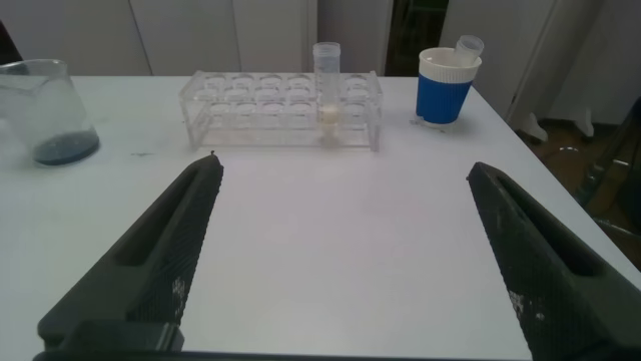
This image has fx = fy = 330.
The white tube at x=328, y=92 lies at roughly 38 cm from the camera.
The point at x=50, y=181 lies at roughly 37 cm from the camera.
The point at x=610, y=204 lies at roughly 129 cm from the camera.
The point at x=273, y=27 lies at roughly 111 cm from the camera.
The point at x=503, y=289 lies at roughly 26 cm from the camera.
